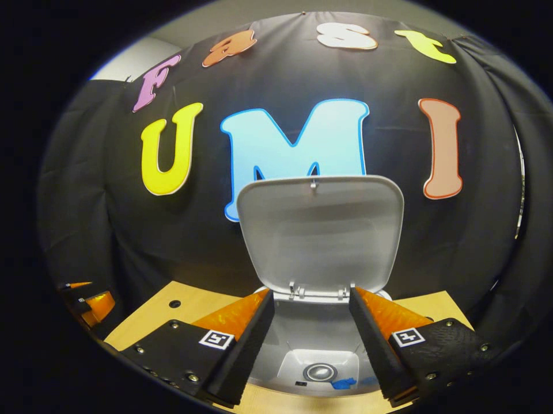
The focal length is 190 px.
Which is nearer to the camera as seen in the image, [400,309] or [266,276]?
[400,309]

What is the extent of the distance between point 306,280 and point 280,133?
1.078 feet

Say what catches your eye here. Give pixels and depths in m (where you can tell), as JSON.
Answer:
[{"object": "open bin", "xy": [314, 328], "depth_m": 0.266}, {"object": "pop can", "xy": [319, 372]}]

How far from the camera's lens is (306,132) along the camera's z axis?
0.35 m

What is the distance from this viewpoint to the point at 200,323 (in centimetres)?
8.2

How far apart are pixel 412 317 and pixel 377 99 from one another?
45.1cm

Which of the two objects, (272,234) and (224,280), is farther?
(224,280)

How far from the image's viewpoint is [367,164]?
34.3cm

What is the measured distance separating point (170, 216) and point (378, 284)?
23.97 inches

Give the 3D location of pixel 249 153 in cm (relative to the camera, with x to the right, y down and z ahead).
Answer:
(-6.5, -13.7, 39.9)

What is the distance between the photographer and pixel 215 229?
1.625ft

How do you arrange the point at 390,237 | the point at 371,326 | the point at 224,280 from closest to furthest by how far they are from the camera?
the point at 371,326
the point at 390,237
the point at 224,280

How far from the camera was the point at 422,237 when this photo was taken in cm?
35.8

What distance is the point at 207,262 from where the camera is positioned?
0.55m

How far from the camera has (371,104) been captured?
1.013ft

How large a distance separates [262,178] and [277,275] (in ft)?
0.78

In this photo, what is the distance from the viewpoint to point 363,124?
12.71 inches

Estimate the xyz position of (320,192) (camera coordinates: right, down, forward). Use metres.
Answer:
(0.044, -0.017, 0.180)
